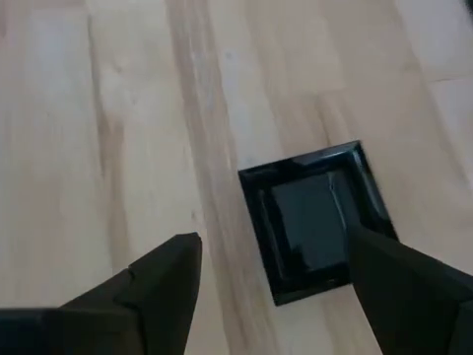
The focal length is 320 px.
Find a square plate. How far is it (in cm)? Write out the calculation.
Position in the image: (311, 191)
Endpoints: (303, 155), (339, 285)
Span in the image = sqrt((339 - 303)**2 + (285 - 155)**2) = 135 px
Real span ~ 6.2 cm
Distance from the camera = focal length * real span / span in the image = 320 * 6.2 / 135 = 14.7 cm
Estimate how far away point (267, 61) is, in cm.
17.6
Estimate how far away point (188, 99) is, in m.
0.169
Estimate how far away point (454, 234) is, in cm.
15.4
